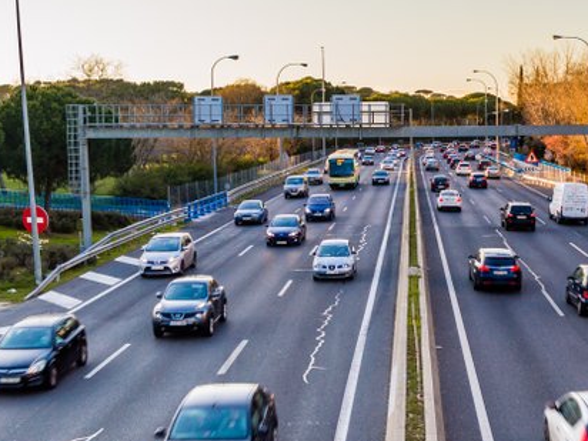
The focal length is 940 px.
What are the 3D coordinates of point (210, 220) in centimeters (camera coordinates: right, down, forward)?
(-494, 5, 5763)

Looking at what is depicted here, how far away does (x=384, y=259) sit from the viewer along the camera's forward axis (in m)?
40.0

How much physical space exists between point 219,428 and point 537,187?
67.2m

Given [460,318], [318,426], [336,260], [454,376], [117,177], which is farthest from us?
[117,177]

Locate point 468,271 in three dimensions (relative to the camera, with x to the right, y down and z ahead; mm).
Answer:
(6670, 1948, 35249)

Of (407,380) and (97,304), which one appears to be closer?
(407,380)

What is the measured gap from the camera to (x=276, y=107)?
53322mm

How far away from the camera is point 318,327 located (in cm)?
2678

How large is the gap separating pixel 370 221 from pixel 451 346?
98.7ft

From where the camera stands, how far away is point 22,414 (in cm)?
1950

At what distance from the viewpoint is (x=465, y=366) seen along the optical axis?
21673mm

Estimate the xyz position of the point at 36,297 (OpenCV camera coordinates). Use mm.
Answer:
(-8946, 2753, 34076)

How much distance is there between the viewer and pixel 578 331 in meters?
25.0

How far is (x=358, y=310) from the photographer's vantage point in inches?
1146

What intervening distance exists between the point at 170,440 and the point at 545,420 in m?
6.38

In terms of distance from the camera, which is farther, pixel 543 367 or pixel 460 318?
pixel 460 318

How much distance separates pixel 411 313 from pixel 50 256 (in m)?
20.7

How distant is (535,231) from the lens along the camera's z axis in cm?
4822

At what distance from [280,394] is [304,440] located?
317 centimetres

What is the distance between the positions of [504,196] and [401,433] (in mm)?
55518

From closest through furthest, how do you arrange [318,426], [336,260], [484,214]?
[318,426], [336,260], [484,214]

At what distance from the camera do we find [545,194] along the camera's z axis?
2815 inches
